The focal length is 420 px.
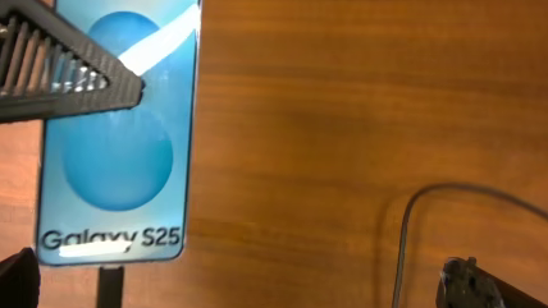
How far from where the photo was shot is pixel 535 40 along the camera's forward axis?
0.388 m

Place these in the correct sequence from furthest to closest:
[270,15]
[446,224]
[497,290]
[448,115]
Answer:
[270,15] → [448,115] → [446,224] → [497,290]

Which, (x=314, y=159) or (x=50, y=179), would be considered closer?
(x=50, y=179)

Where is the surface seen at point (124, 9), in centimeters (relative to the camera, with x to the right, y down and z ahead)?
(-7.1, -6.8, 18.7)

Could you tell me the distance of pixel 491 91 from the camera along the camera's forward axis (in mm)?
376

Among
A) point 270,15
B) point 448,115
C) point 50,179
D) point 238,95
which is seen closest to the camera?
point 50,179

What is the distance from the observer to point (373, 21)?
0.411m

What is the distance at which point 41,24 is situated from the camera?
156 millimetres

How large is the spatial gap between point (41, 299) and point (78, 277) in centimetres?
3.6

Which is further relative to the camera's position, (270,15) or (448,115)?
(270,15)

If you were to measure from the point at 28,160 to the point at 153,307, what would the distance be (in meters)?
0.195

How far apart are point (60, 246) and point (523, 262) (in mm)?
318

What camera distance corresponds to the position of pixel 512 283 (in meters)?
0.325

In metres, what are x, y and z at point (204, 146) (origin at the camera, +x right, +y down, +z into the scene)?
(-0.065, -0.007, 0.383)

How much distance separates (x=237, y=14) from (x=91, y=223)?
304mm

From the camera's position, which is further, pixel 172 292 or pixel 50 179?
pixel 172 292

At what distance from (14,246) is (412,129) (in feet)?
1.224

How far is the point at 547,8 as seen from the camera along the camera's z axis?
398mm

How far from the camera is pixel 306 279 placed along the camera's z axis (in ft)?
1.107

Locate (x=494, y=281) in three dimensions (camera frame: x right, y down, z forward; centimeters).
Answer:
(4.2, 2.4, 8.4)

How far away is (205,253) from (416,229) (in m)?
0.171

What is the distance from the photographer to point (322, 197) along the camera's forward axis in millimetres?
358

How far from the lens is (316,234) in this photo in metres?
0.348
